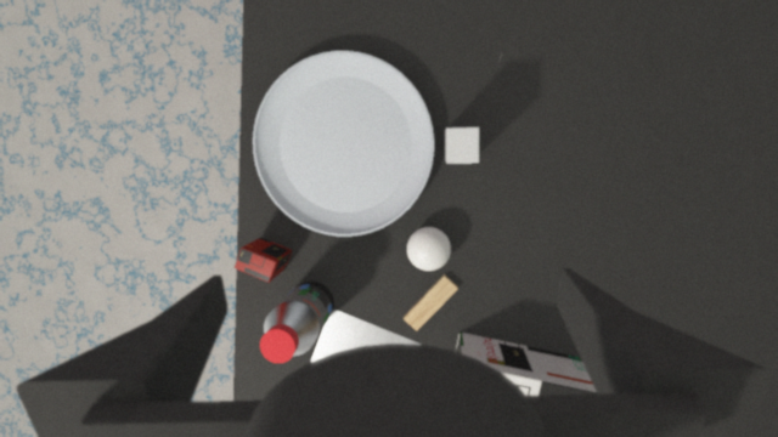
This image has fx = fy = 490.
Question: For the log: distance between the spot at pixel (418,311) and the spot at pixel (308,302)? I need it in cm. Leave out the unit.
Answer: 11.8

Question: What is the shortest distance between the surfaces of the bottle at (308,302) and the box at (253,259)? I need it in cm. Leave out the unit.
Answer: 2.1

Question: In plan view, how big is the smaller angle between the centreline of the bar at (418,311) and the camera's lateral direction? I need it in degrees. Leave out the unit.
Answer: 48

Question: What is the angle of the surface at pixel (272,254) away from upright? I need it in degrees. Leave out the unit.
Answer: 1

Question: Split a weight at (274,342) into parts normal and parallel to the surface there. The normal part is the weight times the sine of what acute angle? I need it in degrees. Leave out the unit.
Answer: 90

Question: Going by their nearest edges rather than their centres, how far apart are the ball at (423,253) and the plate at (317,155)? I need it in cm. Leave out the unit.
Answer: 2.2

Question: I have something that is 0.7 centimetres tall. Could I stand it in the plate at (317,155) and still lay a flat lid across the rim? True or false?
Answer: true

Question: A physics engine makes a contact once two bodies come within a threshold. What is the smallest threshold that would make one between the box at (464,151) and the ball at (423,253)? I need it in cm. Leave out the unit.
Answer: 6.6

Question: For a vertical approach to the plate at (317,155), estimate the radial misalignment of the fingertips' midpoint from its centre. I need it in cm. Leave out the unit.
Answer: 9.1

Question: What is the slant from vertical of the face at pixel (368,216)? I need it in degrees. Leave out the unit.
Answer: 62

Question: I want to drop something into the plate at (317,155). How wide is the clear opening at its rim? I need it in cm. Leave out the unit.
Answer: 17.5

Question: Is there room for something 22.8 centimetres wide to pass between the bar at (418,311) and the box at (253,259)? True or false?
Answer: false

